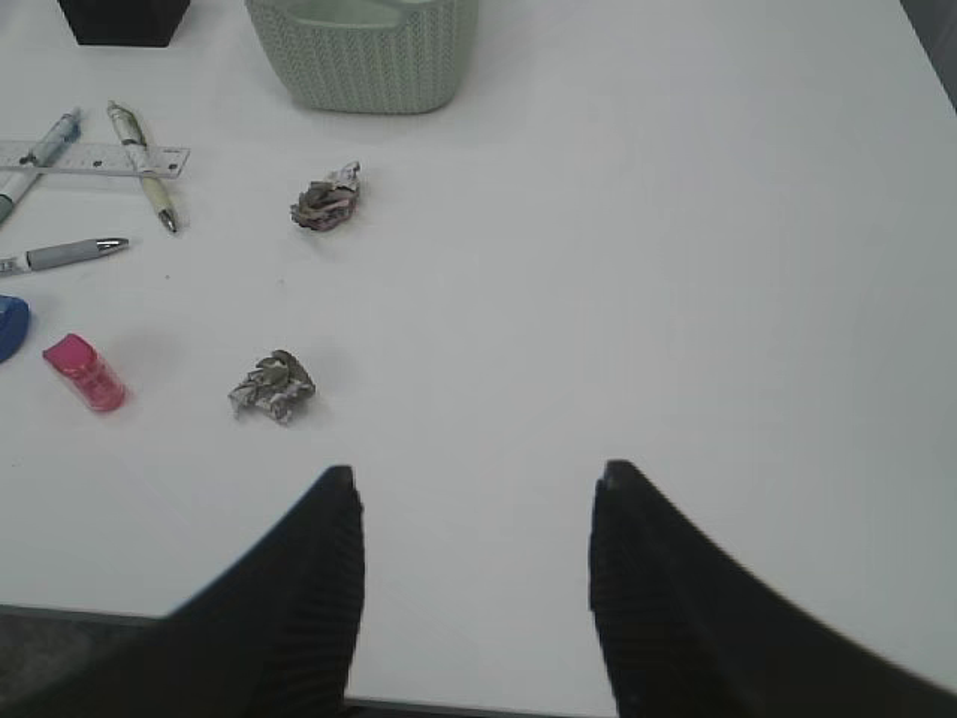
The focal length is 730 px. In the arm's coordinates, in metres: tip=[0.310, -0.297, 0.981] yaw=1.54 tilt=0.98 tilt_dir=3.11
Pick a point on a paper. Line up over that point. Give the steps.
Paper: at (271, 385)
Spot straight below the gripper: (464, 667)
Error right in the image ≈ -0.095 m
Error up in the image ≈ 0.128 m
Image right, in the arm's axes = (cos(yaw), sin(yaw)) = (cos(1.54), sin(1.54)) = (0.031, 1.000)
Image up, in the arm's axes = (-sin(yaw), cos(yaw)) = (-1.000, 0.031)
Move = error right × image right + error up × image up = -0.095 × (0.031, 1.000) + 0.128 × (-1.000, 0.031) = (-0.131, -0.091) m
Target = tip + move = (0.310, -0.297) + (-0.131, -0.091) = (0.179, -0.388) m
Distance to move = √((-0.131)² + (-0.091)²) = 0.160 m
Lined up to begin with (within 0.02 m)? 0.160 ≥ 0.02, so no
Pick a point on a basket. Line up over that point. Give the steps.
Basket: at (367, 60)
Spot straight below the gripper: (464, 667)
Error right in the image ≈ -0.061 m
Error up in the image ≈ 0.359 m
Image right, in the arm's axes = (cos(yaw), sin(yaw)) = (cos(1.54), sin(1.54)) = (0.031, 1.000)
Image up, in the arm's axes = (-sin(yaw), cos(yaw)) = (-1.000, 0.031)
Move = error right × image right + error up × image up = -0.061 × (0.031, 1.000) + 0.359 × (-1.000, 0.031) = (-0.361, -0.050) m
Target = tip + move = (0.310, -0.297) + (-0.361, -0.050) = (-0.051, -0.347) m
Distance to move = √((-0.361)² + (-0.050)²) = 0.364 m
Lined up to begin with (within 0.02 m)? 0.364 ≥ 0.02, so no
